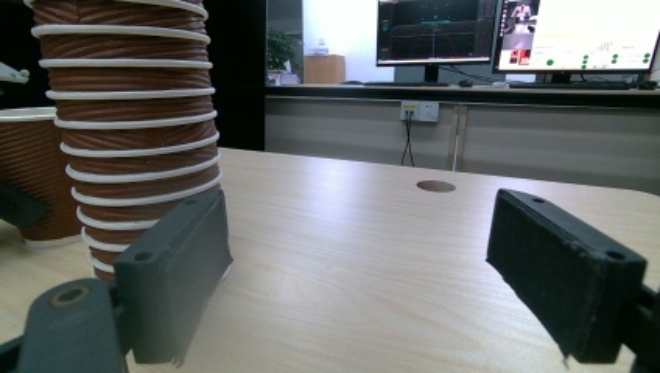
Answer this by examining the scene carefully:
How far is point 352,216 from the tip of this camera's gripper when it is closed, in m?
0.233

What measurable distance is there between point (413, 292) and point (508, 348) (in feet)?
0.203

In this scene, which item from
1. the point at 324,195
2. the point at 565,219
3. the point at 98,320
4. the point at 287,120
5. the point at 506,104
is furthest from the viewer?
the point at 287,120

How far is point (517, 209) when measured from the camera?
0.088 meters

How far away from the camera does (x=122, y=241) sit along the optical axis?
0.617 ft

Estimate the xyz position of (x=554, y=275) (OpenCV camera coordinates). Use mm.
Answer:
(50, 20, 74)

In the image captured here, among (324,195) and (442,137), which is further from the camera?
(442,137)

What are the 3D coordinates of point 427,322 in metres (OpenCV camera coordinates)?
(0.057, 0.079, 0.195)

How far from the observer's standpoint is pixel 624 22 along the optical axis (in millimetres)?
1100

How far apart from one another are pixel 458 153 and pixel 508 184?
3.724ft

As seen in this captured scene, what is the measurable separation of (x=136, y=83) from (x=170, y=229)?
12.9cm

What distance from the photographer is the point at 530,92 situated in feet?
4.267

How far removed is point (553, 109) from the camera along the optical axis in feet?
4.280

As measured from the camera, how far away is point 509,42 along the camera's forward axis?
1.189 meters

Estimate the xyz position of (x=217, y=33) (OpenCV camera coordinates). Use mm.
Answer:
(-477, -658, 1435)

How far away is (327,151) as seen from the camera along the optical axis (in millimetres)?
1823

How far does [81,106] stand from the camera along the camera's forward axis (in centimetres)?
16.7

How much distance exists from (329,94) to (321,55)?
3364mm

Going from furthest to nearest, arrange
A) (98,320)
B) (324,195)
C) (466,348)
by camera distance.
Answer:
(324,195), (466,348), (98,320)

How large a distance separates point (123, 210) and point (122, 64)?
7.6 cm

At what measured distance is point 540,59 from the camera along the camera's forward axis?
1.181 m

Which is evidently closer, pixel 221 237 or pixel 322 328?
pixel 221 237

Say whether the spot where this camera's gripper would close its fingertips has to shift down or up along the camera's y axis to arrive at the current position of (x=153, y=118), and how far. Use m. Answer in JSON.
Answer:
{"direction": "up", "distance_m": 0.044}

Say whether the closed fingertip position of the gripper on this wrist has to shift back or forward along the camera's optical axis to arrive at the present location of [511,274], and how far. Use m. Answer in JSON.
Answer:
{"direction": "back", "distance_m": 0.021}

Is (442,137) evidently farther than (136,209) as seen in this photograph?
Yes

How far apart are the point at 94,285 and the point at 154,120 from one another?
13.5 cm

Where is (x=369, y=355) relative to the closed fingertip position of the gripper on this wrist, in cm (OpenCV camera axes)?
(1.2, 7.8, 6.0)
